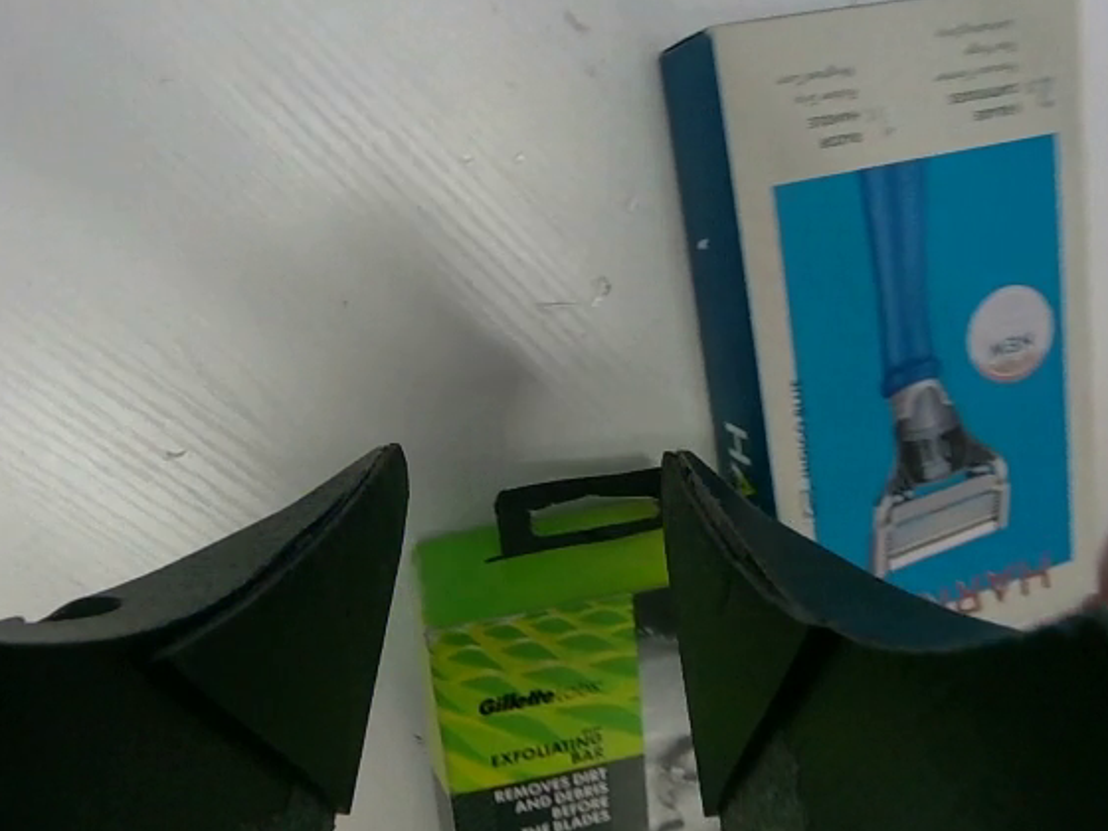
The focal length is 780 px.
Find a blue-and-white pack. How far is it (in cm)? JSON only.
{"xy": [877, 157], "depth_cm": 20.5}
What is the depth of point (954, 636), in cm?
6.6
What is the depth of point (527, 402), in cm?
22.9
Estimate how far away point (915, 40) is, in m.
0.203
